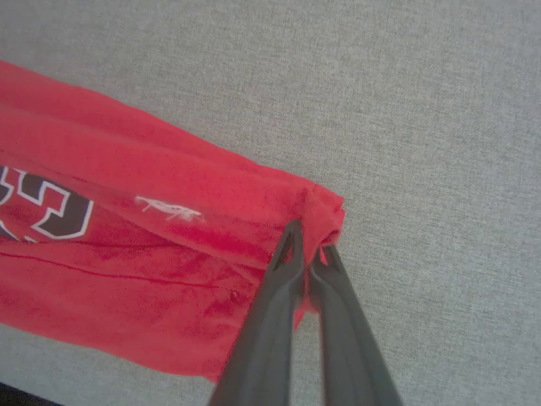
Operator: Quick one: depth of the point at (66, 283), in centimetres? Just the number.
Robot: 16.4
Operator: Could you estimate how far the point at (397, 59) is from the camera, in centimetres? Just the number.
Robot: 16.6
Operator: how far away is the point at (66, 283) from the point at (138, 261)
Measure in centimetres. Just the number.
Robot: 4.3
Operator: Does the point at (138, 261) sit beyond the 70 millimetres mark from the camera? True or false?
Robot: True
